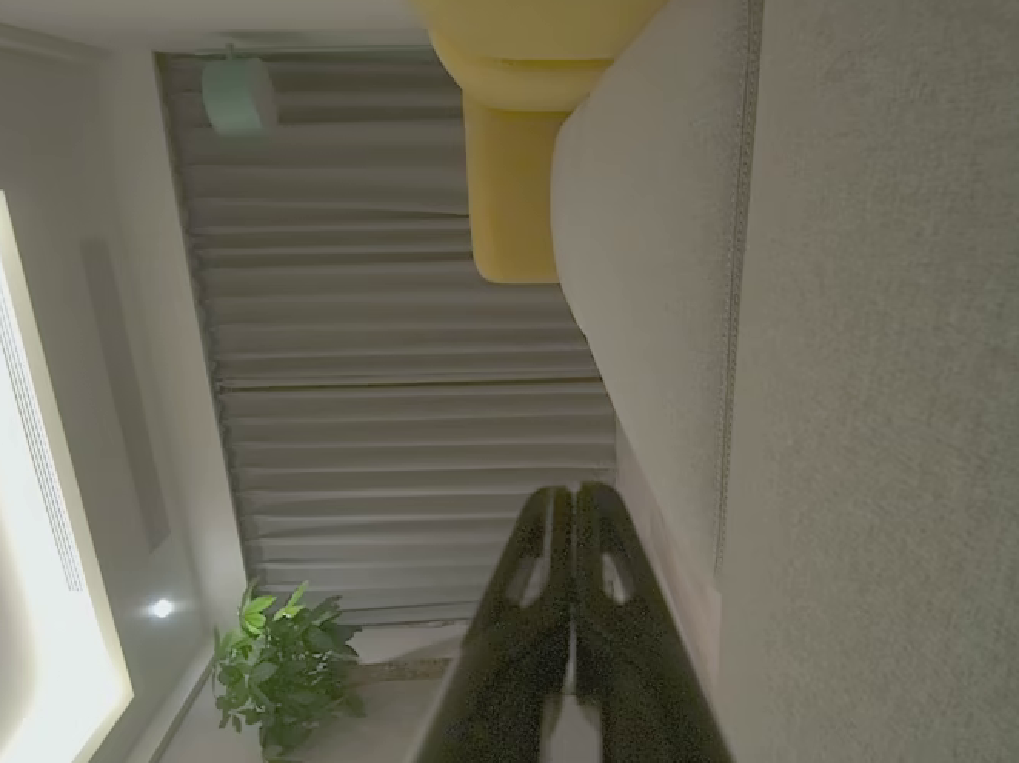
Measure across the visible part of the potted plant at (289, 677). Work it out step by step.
Physical size: about 60.5 cm
Edges: (215, 682), (350, 673)
Apparent size = sqrt((350 - 215)^2 + (682 - 673)^2) = 135 px
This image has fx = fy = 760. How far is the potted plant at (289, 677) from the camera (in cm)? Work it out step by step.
Depth = focal length * physical size / apparent size = 760 * 60.5 / 135 = 340.6 cm
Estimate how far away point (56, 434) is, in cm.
287.7
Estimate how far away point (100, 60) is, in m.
3.260
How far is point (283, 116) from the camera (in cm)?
346.8
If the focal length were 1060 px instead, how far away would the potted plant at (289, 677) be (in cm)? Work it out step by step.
Depth = focal length * physical size / apparent size = 1060 * 60.5 / 135 = 475.0 cm
